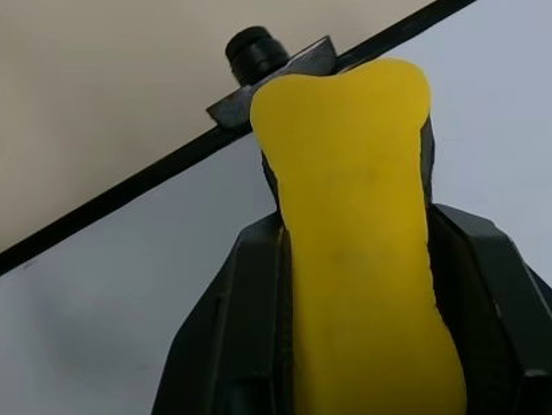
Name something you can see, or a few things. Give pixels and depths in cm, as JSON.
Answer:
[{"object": "eraser", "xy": [360, 277], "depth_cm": 8.1}]

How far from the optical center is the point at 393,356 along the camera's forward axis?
7.7 centimetres

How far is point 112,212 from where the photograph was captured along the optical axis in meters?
0.121

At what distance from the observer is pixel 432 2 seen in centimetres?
12.4

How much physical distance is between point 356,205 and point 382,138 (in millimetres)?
13

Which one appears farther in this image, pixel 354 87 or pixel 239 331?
pixel 354 87

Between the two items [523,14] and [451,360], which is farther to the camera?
[523,14]

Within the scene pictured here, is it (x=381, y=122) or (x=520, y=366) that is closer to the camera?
(x=520, y=366)

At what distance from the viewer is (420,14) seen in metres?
0.123

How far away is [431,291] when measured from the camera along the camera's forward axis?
0.260 ft

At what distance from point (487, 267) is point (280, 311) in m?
0.029

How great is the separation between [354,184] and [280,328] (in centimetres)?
2.9

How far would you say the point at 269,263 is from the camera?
0.256 ft

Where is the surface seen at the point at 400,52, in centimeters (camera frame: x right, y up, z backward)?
(2.9, 3.6, -12.0)

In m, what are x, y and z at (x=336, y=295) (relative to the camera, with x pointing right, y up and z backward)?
(0.009, -0.013, -0.081)

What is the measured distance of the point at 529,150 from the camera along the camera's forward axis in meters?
0.108

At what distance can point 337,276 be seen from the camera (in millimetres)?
82

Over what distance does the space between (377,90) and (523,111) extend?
1.59 inches
